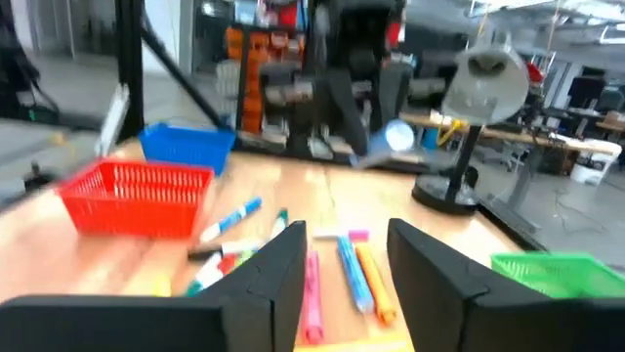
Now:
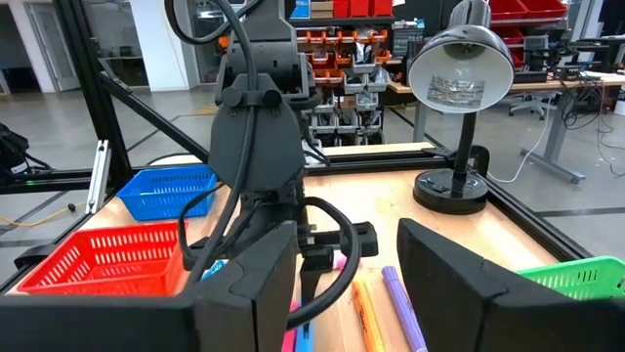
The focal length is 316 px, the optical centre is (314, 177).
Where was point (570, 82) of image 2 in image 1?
[541, 140]
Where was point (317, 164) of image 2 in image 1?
[325, 156]
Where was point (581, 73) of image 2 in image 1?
[551, 134]
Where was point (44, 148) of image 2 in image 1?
hidden
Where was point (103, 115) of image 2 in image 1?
[130, 62]
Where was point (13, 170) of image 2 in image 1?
[19, 99]
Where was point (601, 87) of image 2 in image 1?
[564, 150]
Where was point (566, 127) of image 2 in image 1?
[532, 180]
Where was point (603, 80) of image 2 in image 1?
[567, 144]
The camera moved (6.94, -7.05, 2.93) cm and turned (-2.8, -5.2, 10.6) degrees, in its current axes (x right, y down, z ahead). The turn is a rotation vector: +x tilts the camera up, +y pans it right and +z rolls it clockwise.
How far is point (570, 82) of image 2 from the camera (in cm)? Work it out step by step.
In image 1: (541, 140)
Lens distortion: small
With the camera's turn undone = (541, 140) rotated by (2.8, 5.2, -10.6) degrees = (577, 73)
Disparity in y = 73 - 82 = -9 px, too small to triangulate
Estimated depth: about 218.5 cm
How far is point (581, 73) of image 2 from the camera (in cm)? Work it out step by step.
In image 1: (551, 134)
Lens distortion: small
With the camera's turn undone = (551, 134) rotated by (2.8, 5.2, -10.6) degrees = (587, 65)
Disparity in y = 65 - 73 = -8 px, too small to triangulate
Estimated depth: about 230.2 cm
